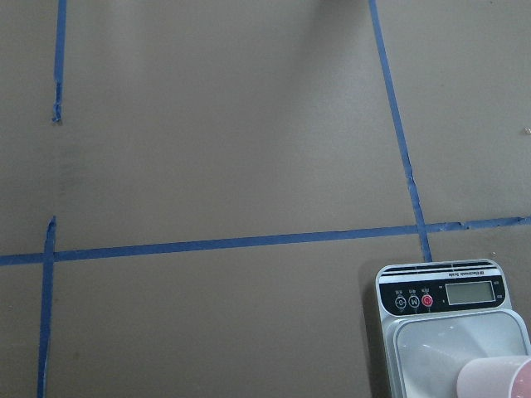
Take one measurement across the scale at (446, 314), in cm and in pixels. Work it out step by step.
Physical size ≈ 14.8 cm
Opposite edges: (383, 336), (521, 318)
Size in pixels = √((521 − 383)² + (336 − 318)²) = 139 px
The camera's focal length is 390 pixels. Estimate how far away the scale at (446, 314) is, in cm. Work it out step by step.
Depth = focal length × physical size / size in pixels = 390 × 14.8 / 139 = 41.5 cm
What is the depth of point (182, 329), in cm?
38.3
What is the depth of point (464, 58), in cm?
52.1
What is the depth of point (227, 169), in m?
0.434
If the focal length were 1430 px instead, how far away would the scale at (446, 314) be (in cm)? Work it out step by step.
Depth = focal length × physical size / size in pixels = 1430 × 14.8 / 139 = 152.3 cm
